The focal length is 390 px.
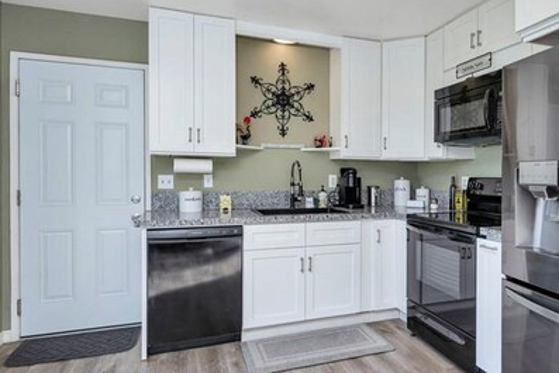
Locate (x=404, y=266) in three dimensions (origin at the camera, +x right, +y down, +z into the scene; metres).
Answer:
(1.00, 0.63, 3.01)

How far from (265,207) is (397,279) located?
4.19 feet

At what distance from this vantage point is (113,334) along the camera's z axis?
318 centimetres

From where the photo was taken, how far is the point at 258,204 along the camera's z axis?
137 inches

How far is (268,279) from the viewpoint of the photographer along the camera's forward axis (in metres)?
2.88

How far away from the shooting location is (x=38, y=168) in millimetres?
3133

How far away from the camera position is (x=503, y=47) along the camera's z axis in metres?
2.29

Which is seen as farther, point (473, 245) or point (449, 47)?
point (449, 47)

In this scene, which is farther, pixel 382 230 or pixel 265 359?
pixel 382 230

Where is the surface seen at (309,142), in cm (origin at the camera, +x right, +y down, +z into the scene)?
(30, -41, 362)

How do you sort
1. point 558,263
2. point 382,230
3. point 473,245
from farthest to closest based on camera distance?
1. point 382,230
2. point 473,245
3. point 558,263

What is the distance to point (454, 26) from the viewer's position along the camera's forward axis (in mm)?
2805

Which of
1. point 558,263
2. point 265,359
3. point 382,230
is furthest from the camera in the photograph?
point 382,230

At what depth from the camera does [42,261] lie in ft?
10.4

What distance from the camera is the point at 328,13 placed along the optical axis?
2844 millimetres

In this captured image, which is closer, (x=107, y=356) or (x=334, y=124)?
(x=107, y=356)

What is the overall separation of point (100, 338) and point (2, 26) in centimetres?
235

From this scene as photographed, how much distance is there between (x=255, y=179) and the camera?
3.50 m

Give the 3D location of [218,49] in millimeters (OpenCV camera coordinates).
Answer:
(-435, -1034, 3021)

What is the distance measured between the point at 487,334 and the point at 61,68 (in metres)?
3.42

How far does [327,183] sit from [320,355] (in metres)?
1.56

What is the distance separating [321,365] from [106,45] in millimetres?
2823

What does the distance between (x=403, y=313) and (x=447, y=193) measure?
1106 millimetres
